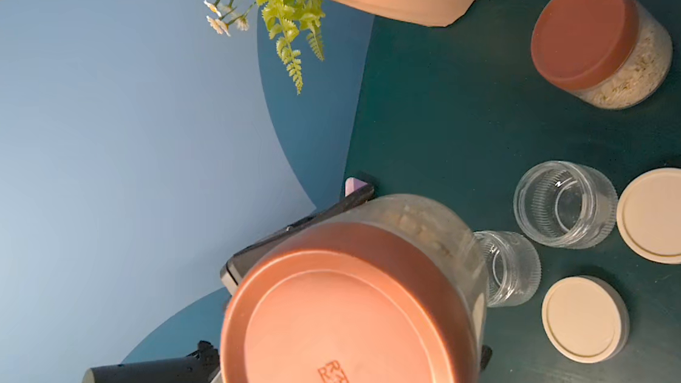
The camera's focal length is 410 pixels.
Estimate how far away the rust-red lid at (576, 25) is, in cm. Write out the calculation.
Physical size ≈ 8.1 cm
Opposite edges: (551, 0), (619, 68)
Apparent size = √((619 - 551)² + (68 - 0)²) = 96 px
Distance = focal length × physical size / apparent size = 410 × 8.1 / 96 = 34.6 cm
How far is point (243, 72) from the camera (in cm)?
69.0
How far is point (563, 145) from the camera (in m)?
0.457
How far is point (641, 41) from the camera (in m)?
0.335
